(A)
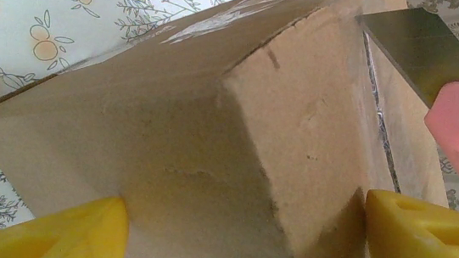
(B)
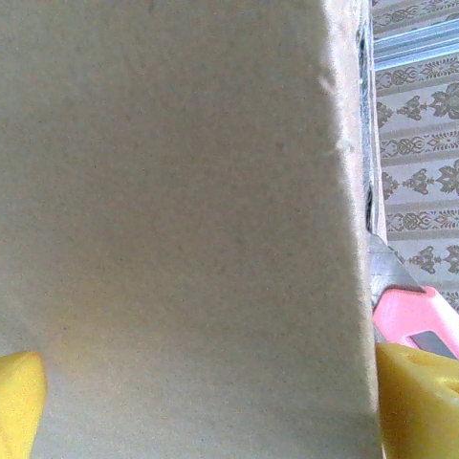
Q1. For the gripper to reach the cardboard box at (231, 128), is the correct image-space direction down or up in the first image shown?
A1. Up.

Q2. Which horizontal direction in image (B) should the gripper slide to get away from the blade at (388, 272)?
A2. Left.

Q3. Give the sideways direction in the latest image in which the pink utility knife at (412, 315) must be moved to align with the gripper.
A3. Left.

